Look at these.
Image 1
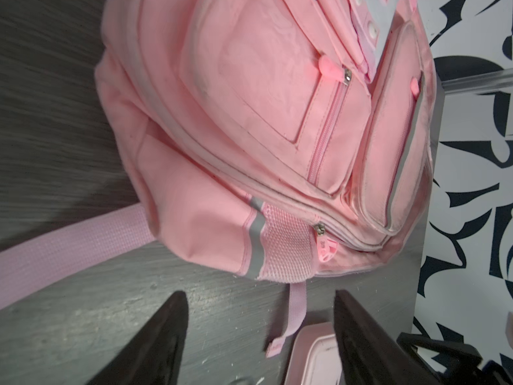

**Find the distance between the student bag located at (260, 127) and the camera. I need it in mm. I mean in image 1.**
132 mm.

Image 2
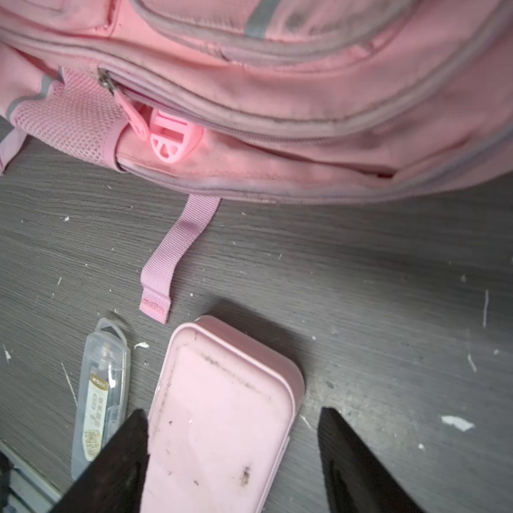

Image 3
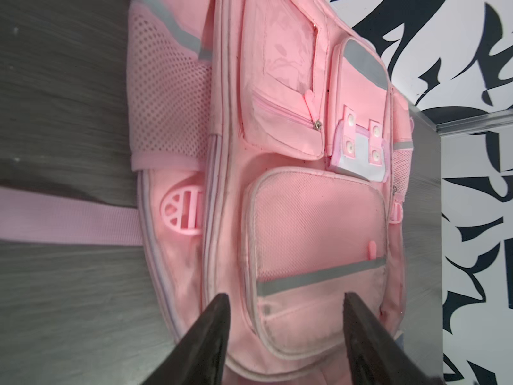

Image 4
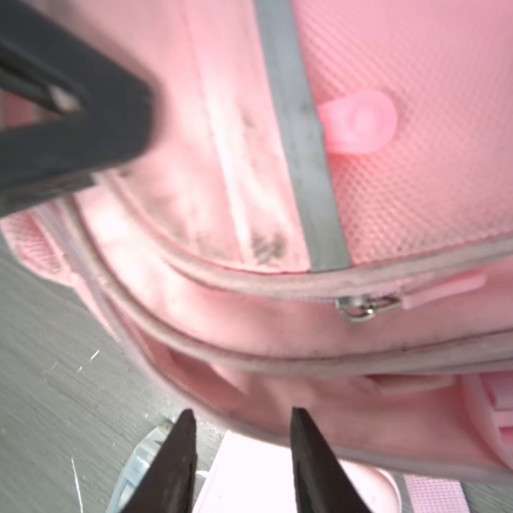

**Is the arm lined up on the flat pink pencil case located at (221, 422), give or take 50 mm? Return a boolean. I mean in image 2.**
False

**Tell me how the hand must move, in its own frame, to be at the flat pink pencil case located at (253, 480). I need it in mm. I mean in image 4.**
5 mm right, then 82 mm down, then 26 mm forward.

